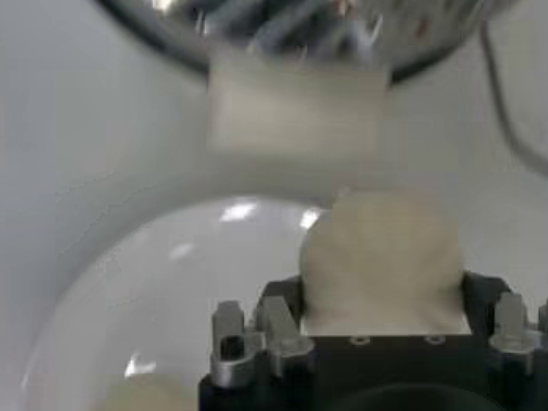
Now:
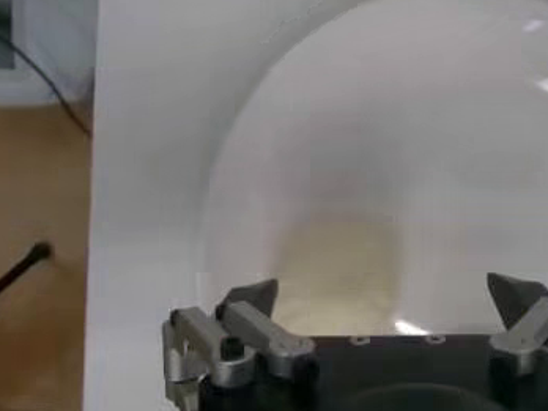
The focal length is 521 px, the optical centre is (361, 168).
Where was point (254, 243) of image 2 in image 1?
[71, 408]
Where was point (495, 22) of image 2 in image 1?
[265, 220]
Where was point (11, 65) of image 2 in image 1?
out of view
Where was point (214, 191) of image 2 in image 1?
[35, 369]
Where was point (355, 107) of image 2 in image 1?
[156, 291]
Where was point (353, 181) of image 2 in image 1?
[157, 349]
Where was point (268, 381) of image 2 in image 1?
on the gripper
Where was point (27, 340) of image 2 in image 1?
out of view
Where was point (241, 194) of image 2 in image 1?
[59, 369]
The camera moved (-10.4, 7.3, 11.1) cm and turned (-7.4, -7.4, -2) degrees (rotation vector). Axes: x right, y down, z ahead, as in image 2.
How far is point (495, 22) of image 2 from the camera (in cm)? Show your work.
Same point in image 1: (265, 220)
Lens distortion: small
With the camera's turn undone = (265, 220) rotated by (7.4, 7.4, 2) degrees = (333, 150)
Disparity in x = 333 − 495 = -162 px
Pixels from centre = 333 − 361 = -28 px
Depth = (focal length × move right − pixels from centre × move ahead) / disparity = (521 × (-10.4) − (-28) × 11.1) / (-162) = (-5418.4 − (-310.8)) / (-162) = -5107.6 / (-162) = 31.5 cm
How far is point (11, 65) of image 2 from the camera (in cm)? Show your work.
Same point in image 1: out of view, so can't triangulate
Depth ≈ 79.5 cm
